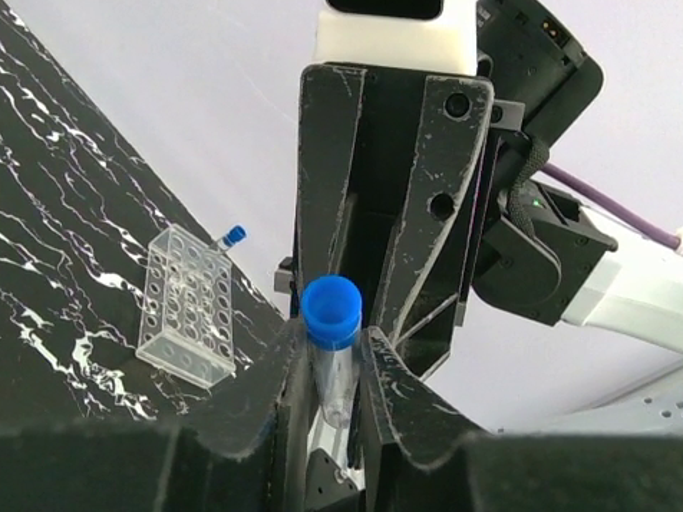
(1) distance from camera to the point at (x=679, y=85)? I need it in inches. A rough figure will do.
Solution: 23 in.
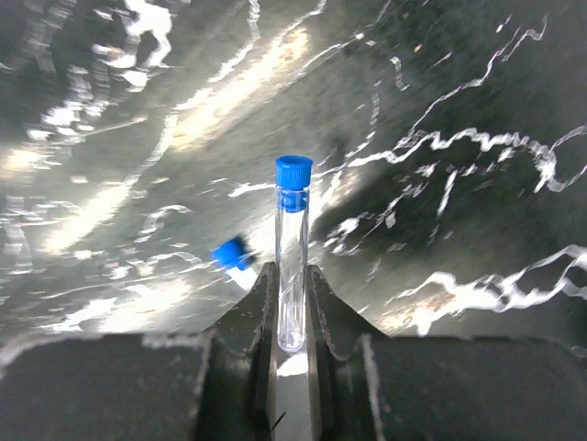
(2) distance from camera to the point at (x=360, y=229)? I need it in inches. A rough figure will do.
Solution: 7 in.
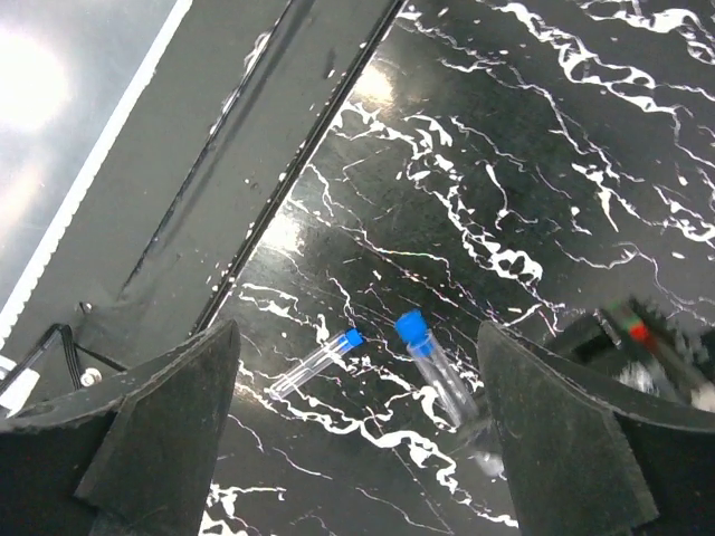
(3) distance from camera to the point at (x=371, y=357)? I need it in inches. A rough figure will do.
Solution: 14 in.
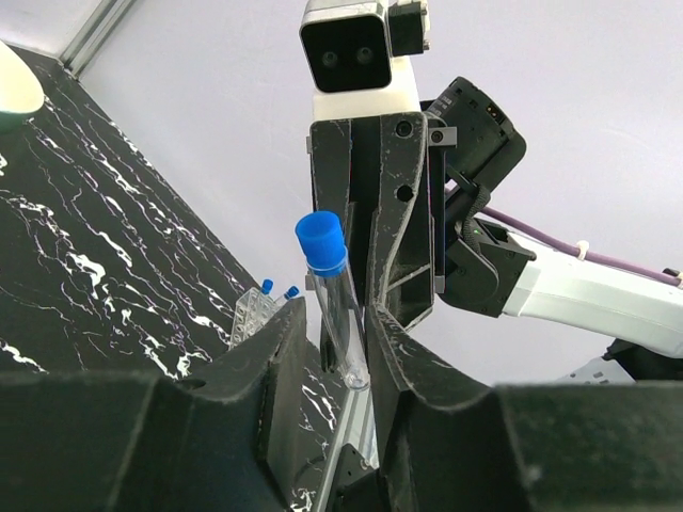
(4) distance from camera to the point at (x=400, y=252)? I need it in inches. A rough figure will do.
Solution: 8 in.
